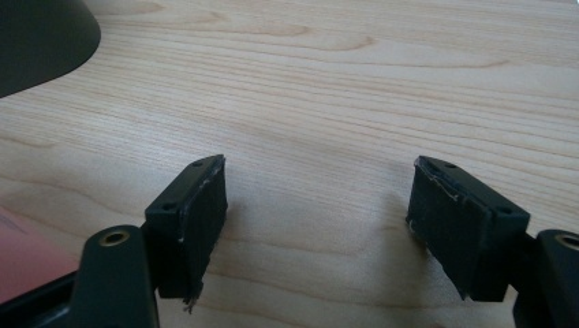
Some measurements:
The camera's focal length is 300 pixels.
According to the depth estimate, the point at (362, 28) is 15.5 centimetres from the camera.
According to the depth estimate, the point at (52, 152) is 11.8 centimetres from the camera.
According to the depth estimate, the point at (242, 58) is 14.4 centimetres from the camera.
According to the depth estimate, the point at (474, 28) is 15.6 centimetres from the camera.
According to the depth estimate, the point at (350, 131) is 12.3 centimetres from the camera.
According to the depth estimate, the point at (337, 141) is 12.1 centimetres from the camera.
